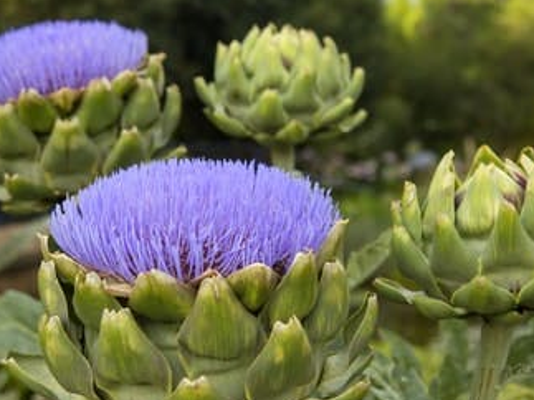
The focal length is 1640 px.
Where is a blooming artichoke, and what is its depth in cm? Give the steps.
Position in the image: (195, 313)
Edges: (7, 362), (371, 296)
Size in the image = √((371 − 7)² + (362 − 296)²) = 370 px
Physical size ≈ 14.1 cm
Depth = focal length × physical size ÷ size in the image = 1640 × 14.1 ÷ 370 = 62.5 cm
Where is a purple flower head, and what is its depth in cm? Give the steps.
Position in the image: (192, 219)
Edges: (50, 225), (338, 212)
Size in the image = √((338 − 50)² + (225 − 212)²) = 288 px
Physical size ≈ 11.1 cm
Depth = focal length × physical size ÷ size in the image = 1640 × 11.1 ÷ 288 = 63.2 cm
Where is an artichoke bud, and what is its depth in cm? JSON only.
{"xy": [503, 240], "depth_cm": 67.2}
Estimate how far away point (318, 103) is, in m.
0.93
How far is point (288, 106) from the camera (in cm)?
92.4
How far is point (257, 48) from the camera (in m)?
0.93
